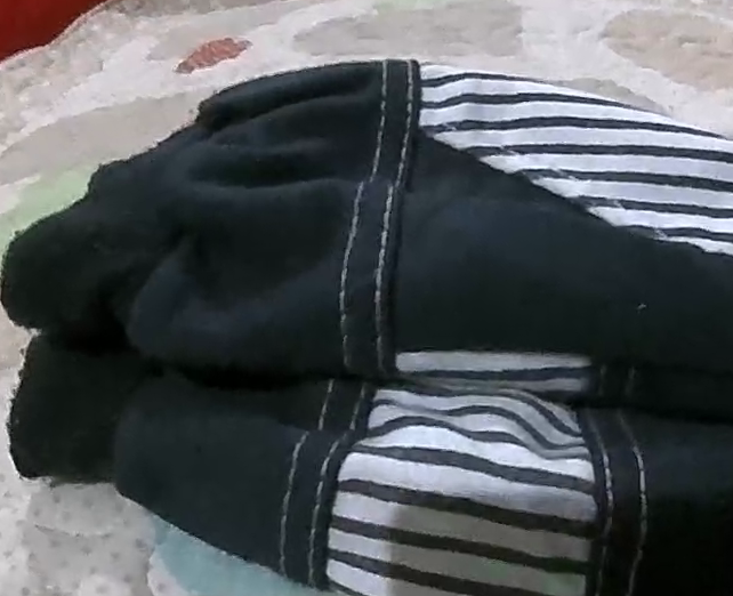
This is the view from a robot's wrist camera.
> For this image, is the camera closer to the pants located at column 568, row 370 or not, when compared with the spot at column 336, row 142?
yes
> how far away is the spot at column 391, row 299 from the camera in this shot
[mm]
Roughly 111 millimeters from the viewpoint.
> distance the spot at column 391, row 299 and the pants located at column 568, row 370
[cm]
Roughly 3.0 centimeters.
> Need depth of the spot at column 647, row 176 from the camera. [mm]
Its depth is about 131 millimeters.
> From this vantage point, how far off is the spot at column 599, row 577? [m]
Roughly 0.090 meters from the viewpoint.
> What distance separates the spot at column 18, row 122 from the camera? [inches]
14.6 inches from the camera.
